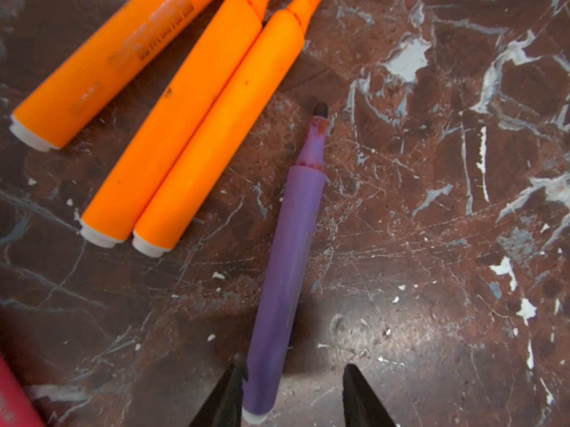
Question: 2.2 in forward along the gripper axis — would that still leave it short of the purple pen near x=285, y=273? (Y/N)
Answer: N.

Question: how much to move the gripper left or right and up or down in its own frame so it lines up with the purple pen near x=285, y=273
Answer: Left: 0.1 in, up: 1.1 in.

